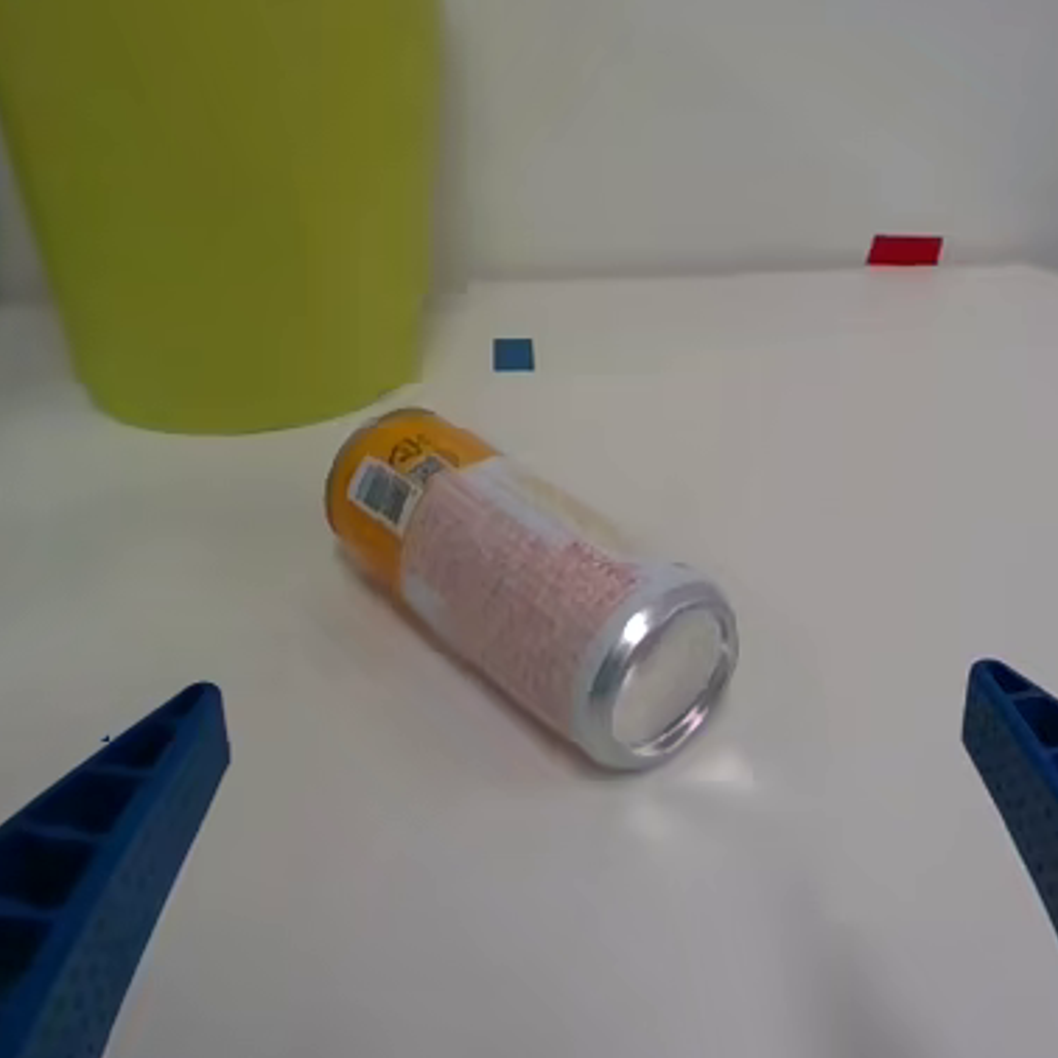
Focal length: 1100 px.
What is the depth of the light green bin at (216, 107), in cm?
41.6
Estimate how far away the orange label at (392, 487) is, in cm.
34.3
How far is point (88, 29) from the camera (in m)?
0.372
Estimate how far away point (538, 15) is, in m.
0.557
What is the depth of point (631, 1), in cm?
56.1
